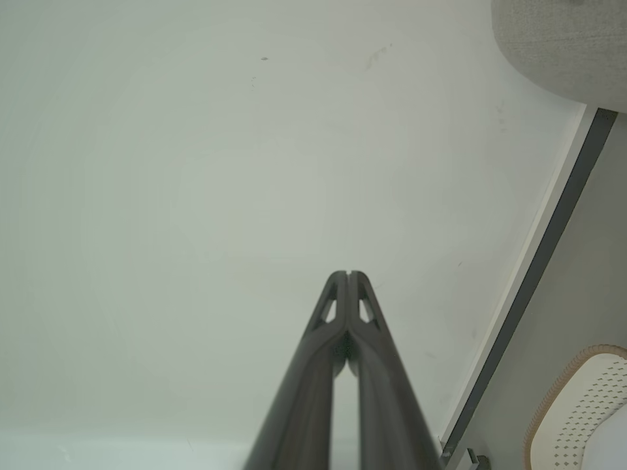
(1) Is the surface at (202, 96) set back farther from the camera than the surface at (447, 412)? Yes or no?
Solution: No.
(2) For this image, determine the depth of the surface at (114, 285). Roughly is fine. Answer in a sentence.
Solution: It's about 70 cm away.
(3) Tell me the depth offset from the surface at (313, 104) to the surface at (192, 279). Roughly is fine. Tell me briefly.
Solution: 16 cm more distance.
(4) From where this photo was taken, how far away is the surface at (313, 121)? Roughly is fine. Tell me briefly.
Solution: About 54 cm from the camera.
